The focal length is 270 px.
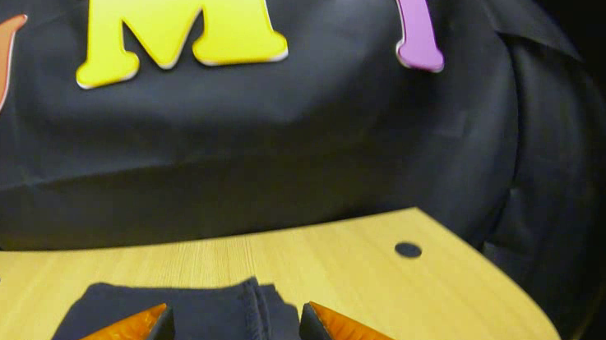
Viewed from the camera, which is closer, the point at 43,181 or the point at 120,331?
the point at 120,331

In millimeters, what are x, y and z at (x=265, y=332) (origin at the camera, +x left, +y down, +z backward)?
(33, 206, -242)

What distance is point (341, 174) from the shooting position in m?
0.488

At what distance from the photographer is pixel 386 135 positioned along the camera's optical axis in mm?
491

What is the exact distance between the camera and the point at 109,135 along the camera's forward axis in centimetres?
32.5

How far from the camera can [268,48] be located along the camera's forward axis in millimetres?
371

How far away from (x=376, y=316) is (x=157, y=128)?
434 millimetres

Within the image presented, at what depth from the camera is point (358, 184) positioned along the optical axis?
1.670 feet

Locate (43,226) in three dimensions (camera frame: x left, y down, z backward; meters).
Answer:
(0.503, 0.107, -0.318)

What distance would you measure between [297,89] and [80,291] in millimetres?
514

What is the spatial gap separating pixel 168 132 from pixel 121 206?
0.176 meters

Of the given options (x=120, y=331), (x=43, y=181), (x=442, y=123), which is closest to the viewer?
(x=120, y=331)

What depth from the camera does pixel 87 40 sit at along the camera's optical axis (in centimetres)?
26.5

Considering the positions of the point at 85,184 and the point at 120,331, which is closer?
the point at 120,331

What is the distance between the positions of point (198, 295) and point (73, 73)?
44.2 cm

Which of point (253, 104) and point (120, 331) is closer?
point (120, 331)

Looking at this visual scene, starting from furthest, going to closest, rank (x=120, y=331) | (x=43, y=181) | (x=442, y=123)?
(x=442, y=123) → (x=43, y=181) → (x=120, y=331)

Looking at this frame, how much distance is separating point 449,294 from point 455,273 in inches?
2.34

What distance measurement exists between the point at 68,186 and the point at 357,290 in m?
0.513

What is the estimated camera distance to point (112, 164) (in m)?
0.340

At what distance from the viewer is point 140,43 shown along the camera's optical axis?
11.94 inches

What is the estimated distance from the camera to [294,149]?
43.8cm

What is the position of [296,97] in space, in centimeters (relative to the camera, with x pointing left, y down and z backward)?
(0.6, -13.2, -40.6)
